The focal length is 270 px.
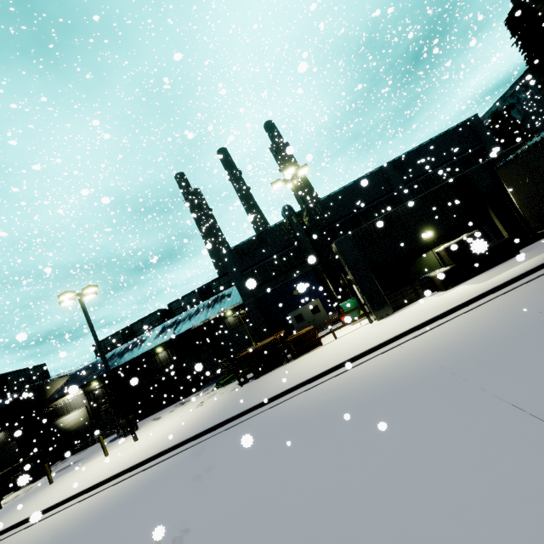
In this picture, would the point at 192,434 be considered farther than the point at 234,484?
Yes

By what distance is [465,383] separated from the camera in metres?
5.70

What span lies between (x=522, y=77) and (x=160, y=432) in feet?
183

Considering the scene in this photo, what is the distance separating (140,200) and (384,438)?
11.8m

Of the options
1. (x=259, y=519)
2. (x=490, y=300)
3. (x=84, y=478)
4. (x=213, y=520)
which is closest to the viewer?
(x=259, y=519)

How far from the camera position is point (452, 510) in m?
3.30

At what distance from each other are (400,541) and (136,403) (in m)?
29.8

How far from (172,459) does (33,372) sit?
32.9 meters

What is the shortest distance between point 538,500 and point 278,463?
15.7 feet

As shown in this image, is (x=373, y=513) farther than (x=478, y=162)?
No

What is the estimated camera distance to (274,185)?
16.3 m

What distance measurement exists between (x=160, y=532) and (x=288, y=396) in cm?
689

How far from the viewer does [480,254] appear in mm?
13477

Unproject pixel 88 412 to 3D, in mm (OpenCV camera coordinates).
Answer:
(-21887, 16809, 32500)

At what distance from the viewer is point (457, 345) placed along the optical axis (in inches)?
300

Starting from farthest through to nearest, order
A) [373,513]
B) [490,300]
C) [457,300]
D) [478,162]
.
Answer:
1. [478,162]
2. [457,300]
3. [490,300]
4. [373,513]

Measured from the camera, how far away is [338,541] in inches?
144

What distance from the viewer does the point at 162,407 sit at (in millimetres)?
26000

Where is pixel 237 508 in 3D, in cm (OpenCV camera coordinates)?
(-69, 476, 546)

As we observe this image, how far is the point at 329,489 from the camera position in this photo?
15.4 ft

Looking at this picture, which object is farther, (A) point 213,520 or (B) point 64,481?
(B) point 64,481

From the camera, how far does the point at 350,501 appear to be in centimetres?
420

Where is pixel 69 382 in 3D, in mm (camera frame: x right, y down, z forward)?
(-22464, 12292, 30141)
